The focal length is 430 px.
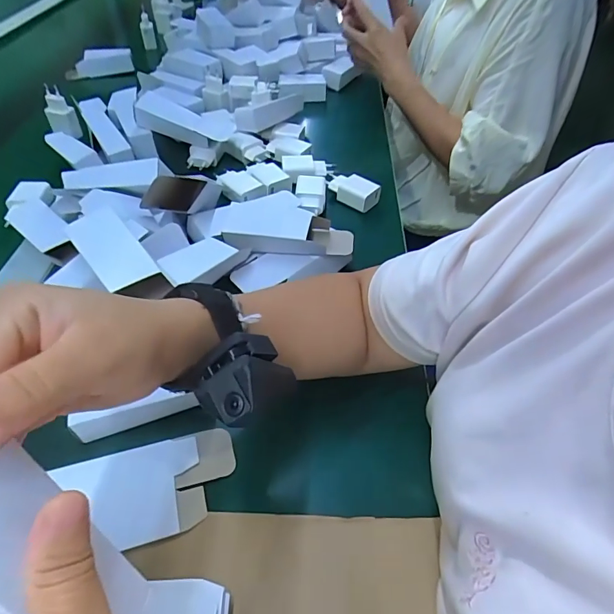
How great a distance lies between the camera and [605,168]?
0.209m

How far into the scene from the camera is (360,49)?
72.9 cm

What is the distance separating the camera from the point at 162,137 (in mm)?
628

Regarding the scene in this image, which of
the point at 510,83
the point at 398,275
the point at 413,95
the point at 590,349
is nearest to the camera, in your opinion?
the point at 590,349

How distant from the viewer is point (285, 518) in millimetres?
312

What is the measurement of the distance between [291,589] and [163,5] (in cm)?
126.2

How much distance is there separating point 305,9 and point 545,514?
999mm

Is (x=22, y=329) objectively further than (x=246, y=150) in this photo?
No

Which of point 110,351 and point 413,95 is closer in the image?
point 110,351

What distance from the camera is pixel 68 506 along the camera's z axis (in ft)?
0.484

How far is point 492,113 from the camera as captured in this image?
620 mm

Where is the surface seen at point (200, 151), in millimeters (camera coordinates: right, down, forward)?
(-150, -220, 610)

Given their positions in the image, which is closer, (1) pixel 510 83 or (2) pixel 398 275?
(2) pixel 398 275

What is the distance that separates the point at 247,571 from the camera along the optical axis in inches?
11.65

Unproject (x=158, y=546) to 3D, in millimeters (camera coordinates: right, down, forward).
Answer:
(-102, 165, 297)

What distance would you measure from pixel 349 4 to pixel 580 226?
0.691m

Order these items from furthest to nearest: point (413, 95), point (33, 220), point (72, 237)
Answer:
point (413, 95), point (33, 220), point (72, 237)

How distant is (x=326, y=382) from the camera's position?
355 mm

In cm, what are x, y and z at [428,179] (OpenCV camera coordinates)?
(22.7, -23.6, 80.4)

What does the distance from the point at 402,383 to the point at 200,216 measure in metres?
0.293

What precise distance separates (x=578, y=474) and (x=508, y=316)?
0.081 meters

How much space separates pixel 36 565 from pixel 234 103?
726 millimetres

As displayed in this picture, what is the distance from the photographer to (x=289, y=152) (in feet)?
2.030
